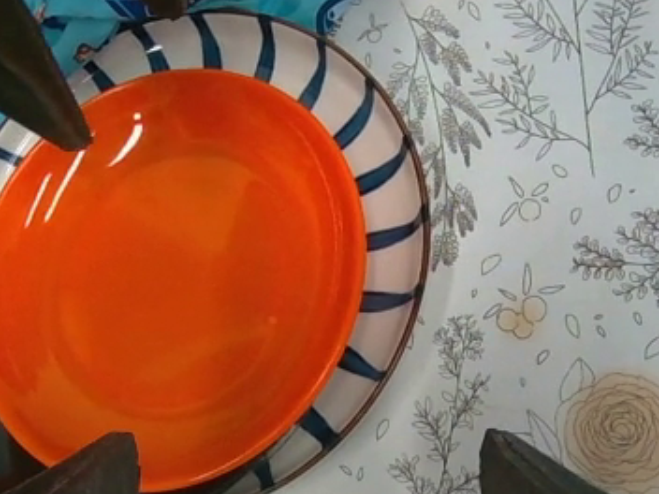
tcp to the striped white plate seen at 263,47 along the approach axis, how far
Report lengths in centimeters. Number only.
20.2
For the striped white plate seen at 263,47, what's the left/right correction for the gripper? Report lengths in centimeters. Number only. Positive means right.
-2.0
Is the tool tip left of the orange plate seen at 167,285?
No.
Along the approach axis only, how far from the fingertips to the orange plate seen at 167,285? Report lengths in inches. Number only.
4.3
